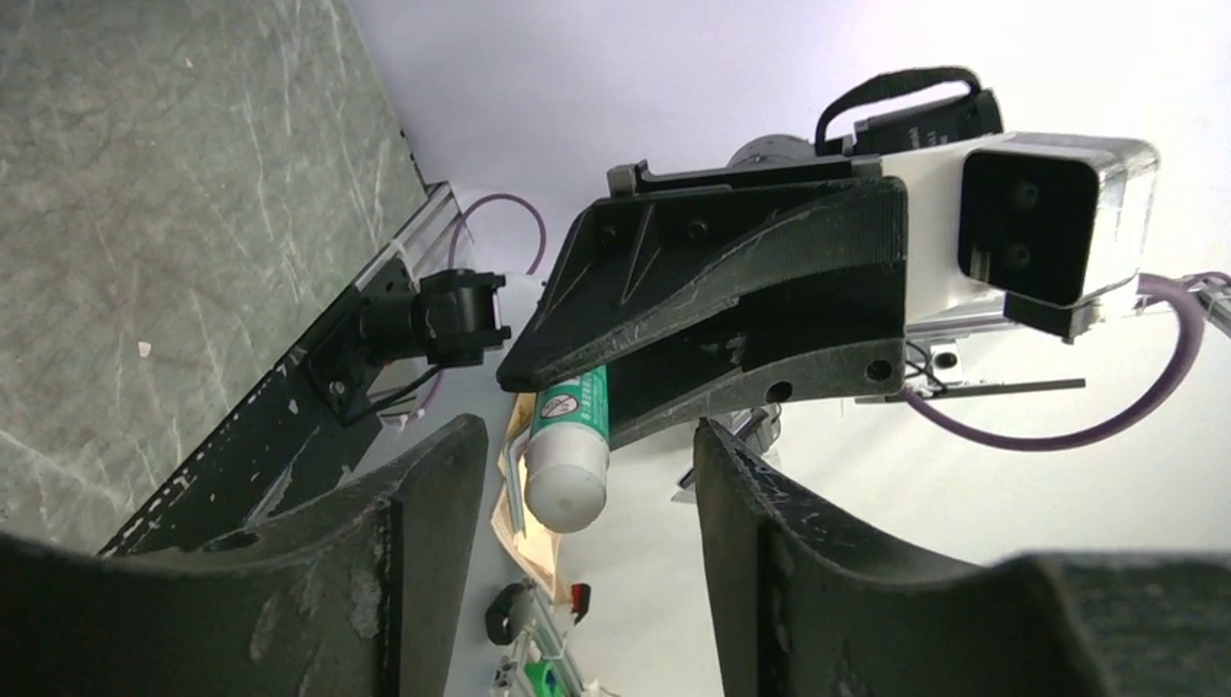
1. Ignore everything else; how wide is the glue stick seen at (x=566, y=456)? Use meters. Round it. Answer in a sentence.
A gripper closing on the glue stick seen at (x=566, y=456) needs an opening of about 0.02 meters.
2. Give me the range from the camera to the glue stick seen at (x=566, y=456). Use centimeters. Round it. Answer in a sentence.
Measured from the camera, the glue stick seen at (x=566, y=456) is 13 centimeters away.
